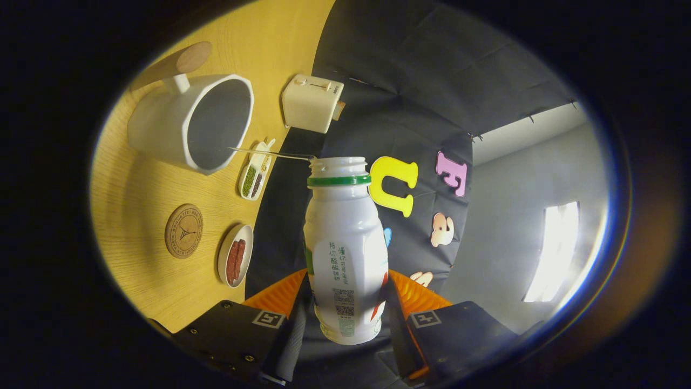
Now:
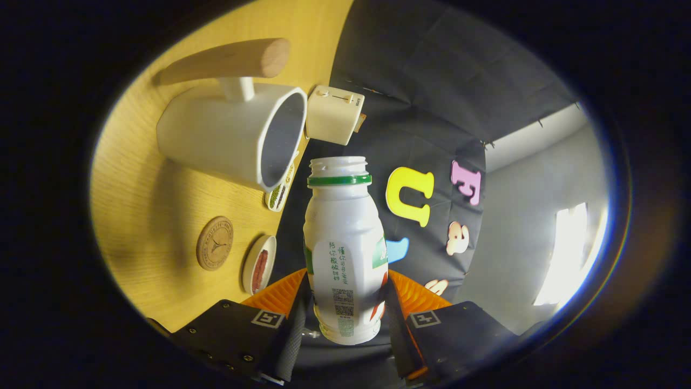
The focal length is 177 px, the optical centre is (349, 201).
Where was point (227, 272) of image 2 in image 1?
[200, 260]
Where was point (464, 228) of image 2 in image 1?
[449, 219]
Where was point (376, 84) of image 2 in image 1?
[362, 74]
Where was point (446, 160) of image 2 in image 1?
[432, 150]
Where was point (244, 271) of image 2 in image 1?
[219, 260]
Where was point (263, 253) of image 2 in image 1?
[239, 242]
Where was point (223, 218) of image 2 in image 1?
[191, 205]
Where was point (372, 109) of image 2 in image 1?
[355, 99]
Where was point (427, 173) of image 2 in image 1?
[411, 163]
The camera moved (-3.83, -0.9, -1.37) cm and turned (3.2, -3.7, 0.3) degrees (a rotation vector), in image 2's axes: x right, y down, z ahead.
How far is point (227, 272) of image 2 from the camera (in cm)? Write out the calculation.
Same point in image 1: (200, 260)
Lens distortion: too large to triangulate
Depth by eye: about 25.5 cm
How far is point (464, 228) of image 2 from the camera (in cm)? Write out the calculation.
Same point in image 1: (449, 219)
Lens distortion: too large to triangulate
Depth by eye: about 93.5 cm
